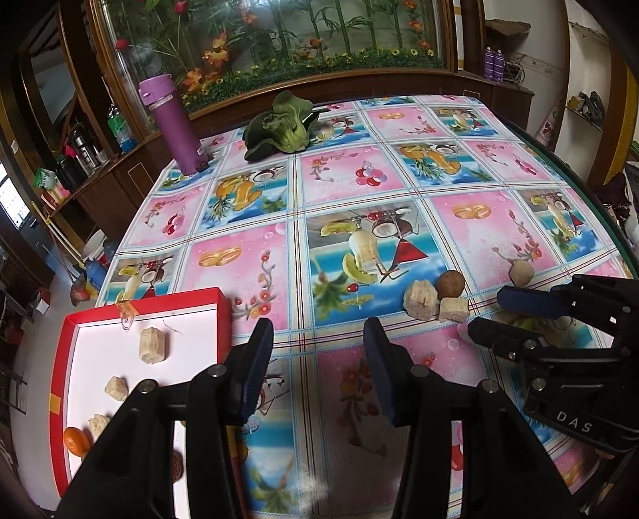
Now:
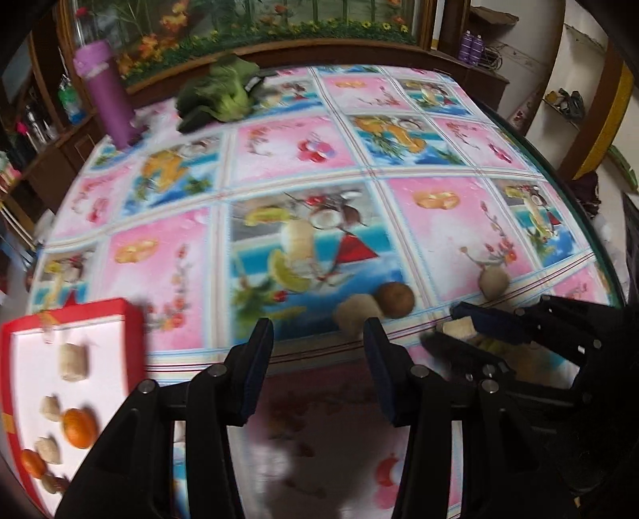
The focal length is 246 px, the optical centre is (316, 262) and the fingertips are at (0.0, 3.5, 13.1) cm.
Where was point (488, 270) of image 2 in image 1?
[516, 265]
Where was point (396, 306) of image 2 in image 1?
[451, 289]
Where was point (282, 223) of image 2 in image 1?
[349, 233]
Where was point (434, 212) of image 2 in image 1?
[470, 221]
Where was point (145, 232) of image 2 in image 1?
[227, 241]
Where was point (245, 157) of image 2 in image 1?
[311, 182]
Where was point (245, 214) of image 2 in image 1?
[319, 227]
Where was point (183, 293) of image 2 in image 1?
[268, 288]
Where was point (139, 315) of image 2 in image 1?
[229, 306]
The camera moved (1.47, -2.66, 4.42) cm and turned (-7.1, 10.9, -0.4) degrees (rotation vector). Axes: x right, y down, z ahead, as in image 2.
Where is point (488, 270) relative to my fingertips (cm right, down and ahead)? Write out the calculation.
In image 1: (516, 265)
Lens distortion: too large to triangulate
Estimated depth ≈ 15.3 cm
Right of the camera ≈ 13.0 cm
Down from the camera ≈ 0.6 cm
Offset = (right, down, depth) − fingertips = (13.0, 0.6, 15.3) − (0.0, 3.5, 13.1) = (13.0, -2.9, 2.2) cm
Between the fingers? no
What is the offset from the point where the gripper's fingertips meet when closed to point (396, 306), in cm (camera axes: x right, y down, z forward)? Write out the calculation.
In image 1: (451, 289)
Lens distortion: large, but it mostly cancels out here
Without the rotation = (451, 289) rotated by (7.1, -10.9, 0.4) degrees = (395, 258)
Disparity in y = 258 − 306 = -48 px
Pixels from centre = 258 − 262 = -4 px
Depth = (focal length × move down − pixels from centre × move ahead) / disparity = (246 × (-2.66) − (-4) × 4.42) / (-48) = (-654.36 − (-17.68)) / (-48) = -636.68 / (-48) = 13.3 cm
Right of the camera ≈ 4.5 cm
Down from the camera ≈ 2.4 cm
Offset = (right, down, depth) − fingertips = (4.5, 2.4, 13.3) − (0.0, 3.5, 13.1) = (4.5, -1.1, 0.2) cm
Between the fingers? maybe
